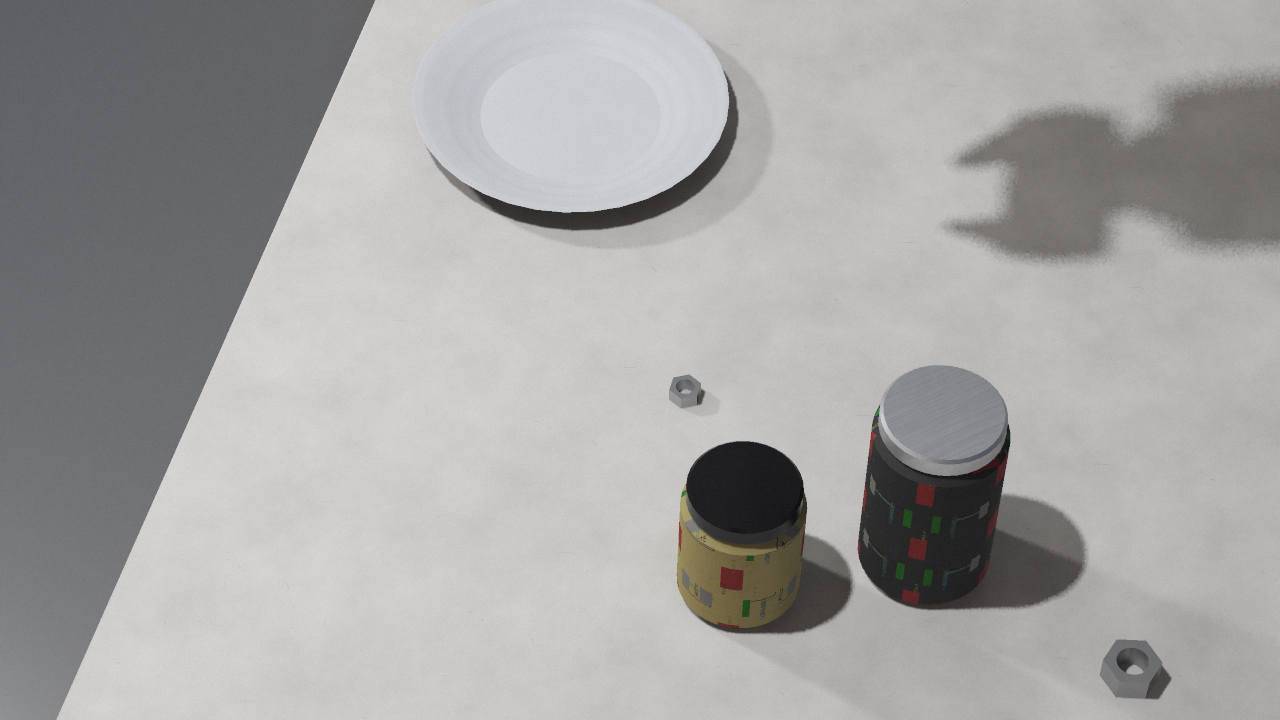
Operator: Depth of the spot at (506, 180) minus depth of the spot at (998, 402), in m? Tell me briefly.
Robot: The spot at (506, 180) is farther by 0.30 m.
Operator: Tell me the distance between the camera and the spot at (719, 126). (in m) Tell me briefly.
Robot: Around 2.25 m.
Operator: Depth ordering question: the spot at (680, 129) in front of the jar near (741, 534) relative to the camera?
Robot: no
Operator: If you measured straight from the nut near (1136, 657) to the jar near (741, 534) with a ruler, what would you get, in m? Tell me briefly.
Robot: Somewhere around 0.27 m.
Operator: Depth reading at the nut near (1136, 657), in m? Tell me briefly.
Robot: Depth: 1.98 m.
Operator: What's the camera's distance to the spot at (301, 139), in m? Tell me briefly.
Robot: Approximately 3.10 m.
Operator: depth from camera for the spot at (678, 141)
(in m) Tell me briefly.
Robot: The spot at (678, 141) sits about 2.26 m away.
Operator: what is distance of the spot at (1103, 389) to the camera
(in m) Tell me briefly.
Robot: 2.13 m, roughly.
